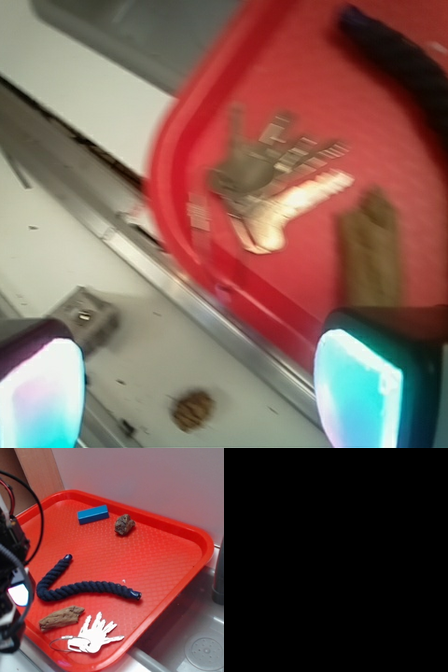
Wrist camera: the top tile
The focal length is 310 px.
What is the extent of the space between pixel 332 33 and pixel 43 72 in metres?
0.177

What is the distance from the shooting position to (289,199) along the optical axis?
0.148 meters

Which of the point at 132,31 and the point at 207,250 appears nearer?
the point at 207,250

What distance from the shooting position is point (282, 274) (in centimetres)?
14.6

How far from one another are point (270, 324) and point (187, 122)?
0.101m

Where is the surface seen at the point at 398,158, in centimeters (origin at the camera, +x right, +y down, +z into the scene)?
(7.9, -3.0, 14.4)

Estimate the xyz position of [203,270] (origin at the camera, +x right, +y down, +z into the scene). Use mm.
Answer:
(-9, 21, 139)

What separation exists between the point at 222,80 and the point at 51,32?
0.453 feet

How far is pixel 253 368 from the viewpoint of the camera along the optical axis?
144 millimetres

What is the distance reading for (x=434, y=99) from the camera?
0.135 m

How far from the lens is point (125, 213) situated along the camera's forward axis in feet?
0.524

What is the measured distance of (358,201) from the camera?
145 mm

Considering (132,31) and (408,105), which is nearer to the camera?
(408,105)

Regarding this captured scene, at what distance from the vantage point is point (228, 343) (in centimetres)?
14.6

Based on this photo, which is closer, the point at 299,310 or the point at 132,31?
the point at 299,310

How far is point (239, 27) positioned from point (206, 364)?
0.174 metres

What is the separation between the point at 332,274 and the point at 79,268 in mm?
145

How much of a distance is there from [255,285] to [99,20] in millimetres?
196

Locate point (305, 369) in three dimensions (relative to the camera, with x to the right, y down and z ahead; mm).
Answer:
(34, 60, 129)

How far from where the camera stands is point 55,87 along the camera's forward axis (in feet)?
0.604

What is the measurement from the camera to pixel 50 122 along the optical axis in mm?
177
